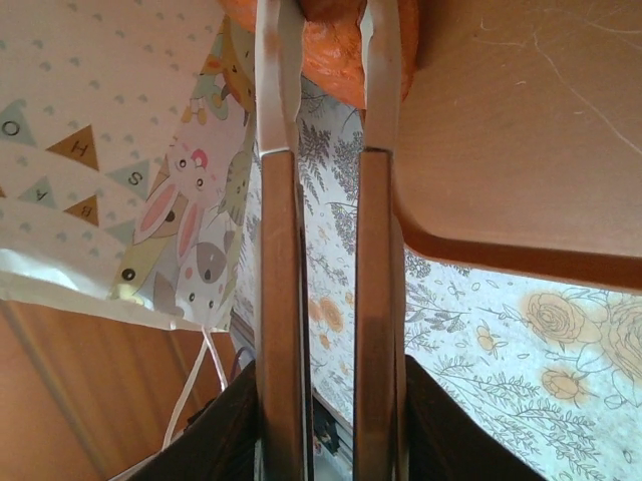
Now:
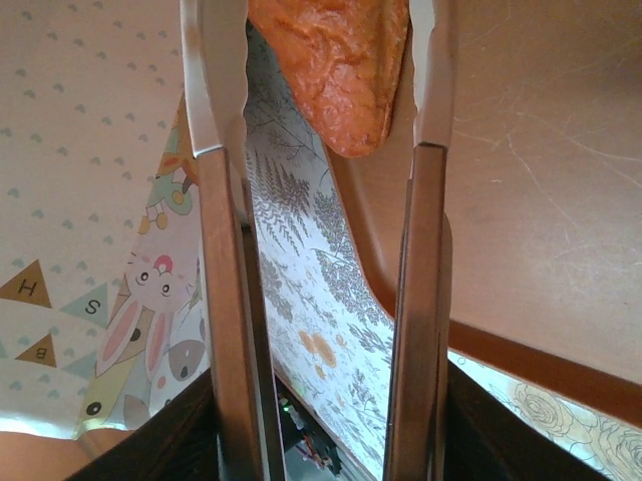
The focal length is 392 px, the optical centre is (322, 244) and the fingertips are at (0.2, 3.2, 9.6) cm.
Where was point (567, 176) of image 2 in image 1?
[588, 62]
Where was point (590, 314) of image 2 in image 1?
[606, 198]
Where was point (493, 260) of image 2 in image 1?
[513, 165]
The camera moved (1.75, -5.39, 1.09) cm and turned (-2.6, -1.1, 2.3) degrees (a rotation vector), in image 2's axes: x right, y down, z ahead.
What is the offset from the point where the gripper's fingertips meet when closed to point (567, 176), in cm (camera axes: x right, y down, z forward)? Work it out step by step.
Same point in image 1: (588, 62)
Lens distortion: small
Without the rotation = (588, 62) rotated by (2.6, 1.1, -2.3) degrees = (597, 26)
Disparity in y = 26 − 176 = -150 px
Pixels from centre = 26 − 244 = -218 px
Depth = (focal length × move down − pixels from centre × move ahead) ÷ disparity = (392 × (-5.39) − (-218) × 1.09) ÷ (-150) = (-2112.88 − (-237.62)) ÷ (-150) = -1875.26 ÷ (-150) = 12.5 cm
Right of the camera = (x − centre x) × depth ÷ focal length = (567 − 322) × 12.5 ÷ 392 = 7.8 cm
Down from the camera = (y − centre y) × depth ÷ focal length = (176 − 244) × 12.5 ÷ 392 = -2.2 cm
Offset = (right, down, depth) − fingertips = (7.8, -2.2, 12.5) − (0.2, 3.2, 9.6) = (7.6, -5.4, 2.9) cm
Would closing now pinch that exact spot? no
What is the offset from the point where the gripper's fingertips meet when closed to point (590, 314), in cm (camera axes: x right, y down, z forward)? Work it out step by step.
Same point in image 1: (606, 198)
Lens distortion: small
Without the rotation = (606, 198) rotated by (2.6, 1.1, -2.3) degrees = (617, 167)
Disparity in y = 167 − 314 = -147 px
Pixels from centre = 167 − 244 = -77 px
Depth = (focal length × move down − pixels from centre × move ahead) ÷ disparity = (392 × (-5.39) − (-77) × 1.09) ÷ (-147) = (-2112.88 − (-83.93)) ÷ (-147) = -2028.95 ÷ (-147) = 13.8 cm
Right of the camera ≈ 9.6 cm
Down from the camera ≈ 2.5 cm
Offset = (right, down, depth) − fingertips = (9.6, 2.5, 13.8) − (0.2, 3.2, 9.6) = (9.4, -0.7, 4.2) cm
Would closing now pinch that exact spot? no
